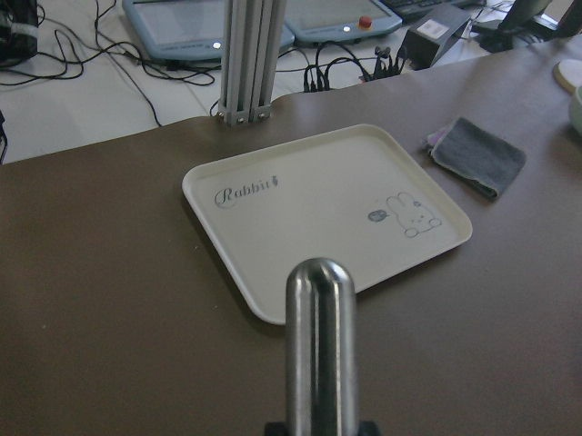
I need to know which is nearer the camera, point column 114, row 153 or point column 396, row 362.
Point column 396, row 362, it seems.

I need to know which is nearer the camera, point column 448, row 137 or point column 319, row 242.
Point column 319, row 242, it seems.

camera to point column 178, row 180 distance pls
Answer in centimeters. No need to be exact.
The camera is 55 cm from point column 178, row 180.

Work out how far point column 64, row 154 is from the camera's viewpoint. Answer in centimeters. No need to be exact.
I'd say 54 cm.

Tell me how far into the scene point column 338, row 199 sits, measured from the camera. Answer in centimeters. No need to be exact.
About 59 cm from the camera.

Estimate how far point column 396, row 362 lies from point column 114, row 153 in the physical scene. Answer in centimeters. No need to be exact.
Around 44 cm, point to point.

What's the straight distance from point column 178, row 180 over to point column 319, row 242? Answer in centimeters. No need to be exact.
approx 20 cm

